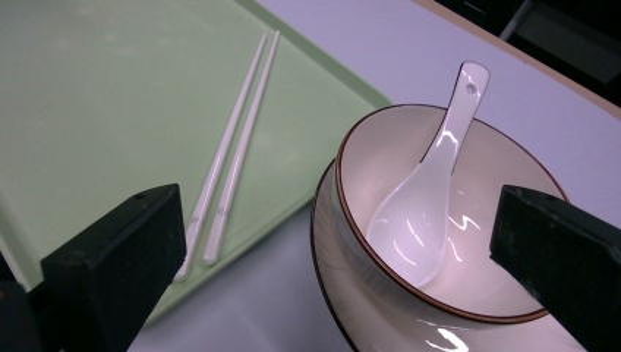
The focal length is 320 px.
The point at (612, 162) has a depth from the camera of thirty-one centimetres.
The point at (175, 52) lies at roughly twenty-eight centimetres from the camera.
The camera sees the point at (353, 203) at a depth of eighteen centimetres.
From the camera's viewpoint, the closer of the point at (404, 310) and the point at (261, 272) is the point at (404, 310).
The camera sees the point at (467, 135) at a depth of eighteen centimetres.
Along the camera's viewing axis, the point at (51, 141) is twenty centimetres out.
